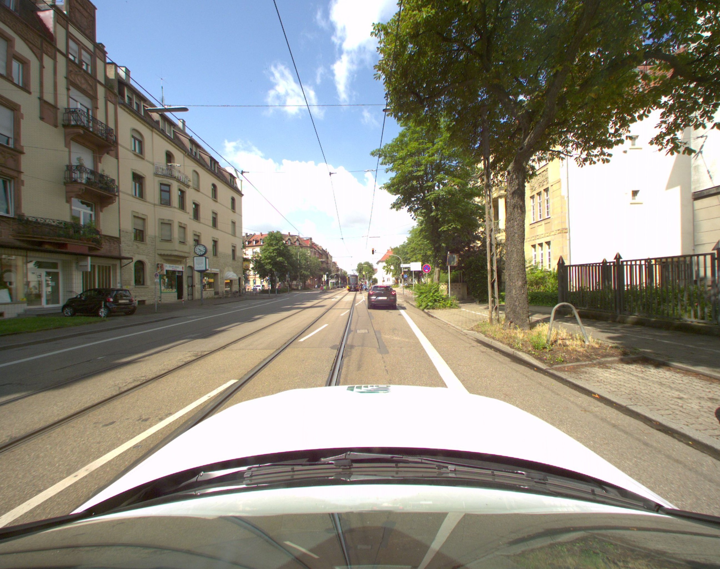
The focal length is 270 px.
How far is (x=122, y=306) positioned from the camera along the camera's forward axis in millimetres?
15066

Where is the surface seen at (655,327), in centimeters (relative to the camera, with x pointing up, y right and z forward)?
(-124, 819, 760)

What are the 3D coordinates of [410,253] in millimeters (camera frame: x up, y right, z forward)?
(4819, 7701, 45392)

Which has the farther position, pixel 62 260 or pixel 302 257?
pixel 302 257

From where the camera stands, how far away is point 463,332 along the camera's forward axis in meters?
8.82

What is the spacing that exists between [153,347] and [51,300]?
1679 centimetres

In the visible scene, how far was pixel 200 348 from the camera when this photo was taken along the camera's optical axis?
6.79 meters

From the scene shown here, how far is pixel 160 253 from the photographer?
23.4m

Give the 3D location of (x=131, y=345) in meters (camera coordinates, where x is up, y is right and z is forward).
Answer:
(-1.73, -6.54, 7.54)

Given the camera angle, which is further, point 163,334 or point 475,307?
point 475,307

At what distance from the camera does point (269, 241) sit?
186ft

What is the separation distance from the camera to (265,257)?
5758cm

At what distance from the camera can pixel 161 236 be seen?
23611 millimetres

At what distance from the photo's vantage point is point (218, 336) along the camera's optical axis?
8429 mm

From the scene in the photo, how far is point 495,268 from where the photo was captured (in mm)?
8731

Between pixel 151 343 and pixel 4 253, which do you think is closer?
pixel 151 343

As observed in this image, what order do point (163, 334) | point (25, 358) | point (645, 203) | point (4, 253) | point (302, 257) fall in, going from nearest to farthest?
point (25, 358), point (163, 334), point (4, 253), point (645, 203), point (302, 257)

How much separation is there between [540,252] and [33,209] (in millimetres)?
32733

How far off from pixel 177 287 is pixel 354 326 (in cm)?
2467

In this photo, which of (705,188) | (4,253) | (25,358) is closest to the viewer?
(25,358)

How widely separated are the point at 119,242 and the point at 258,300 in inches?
588

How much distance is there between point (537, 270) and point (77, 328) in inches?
1062

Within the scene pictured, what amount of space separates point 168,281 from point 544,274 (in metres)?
33.5
